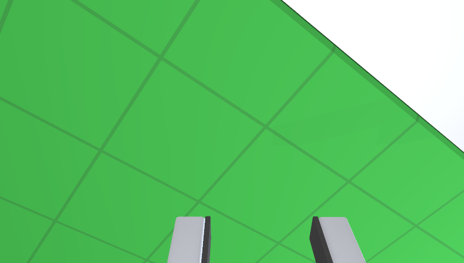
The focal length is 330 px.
Input: How far is the spot at (64,170) from where the picture was taken?
A. 29 cm
B. 7 cm
C. 14 cm
D. 3 cm
Output: C
Input: How far is the spot at (369,150) from where the picture was taken?
A. 7 cm
B. 14 cm
Output: B
Input: How far is the spot at (192,5) from where the picture was taken?
A. 33 cm
B. 19 cm
C. 11 cm
Output: C
Input: To point the jaws dead-on at the spot at (192,5), how much should they move horizontally and vertically in the gripper's own frame?
A. 2 cm right, 6 cm down
B. 2 cm right, 6 cm up
C. 2 cm left, 6 cm up
D. 2 cm left, 6 cm down
Output: C
Input: In order to align with the spot at (369,150), should the arm translate left or right?
A. left
B. right
Output: B
